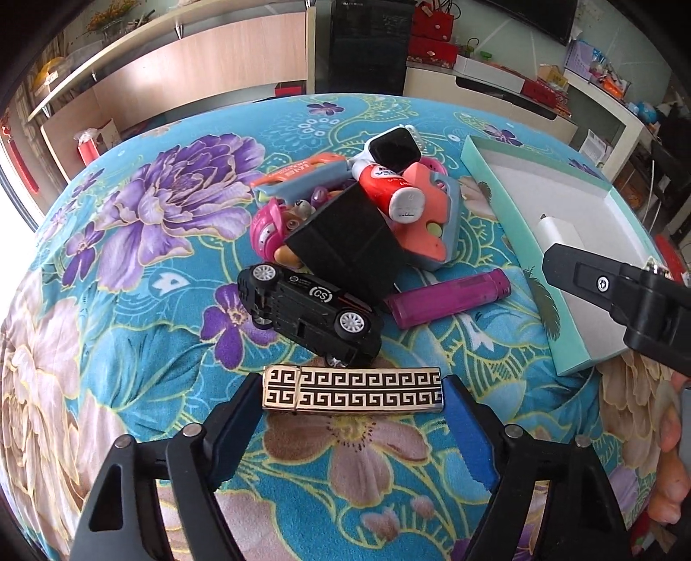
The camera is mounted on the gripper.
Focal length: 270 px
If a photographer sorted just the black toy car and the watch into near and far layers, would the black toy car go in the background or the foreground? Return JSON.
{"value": "the foreground"}
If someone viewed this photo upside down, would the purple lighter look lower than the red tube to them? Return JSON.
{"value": "no"}
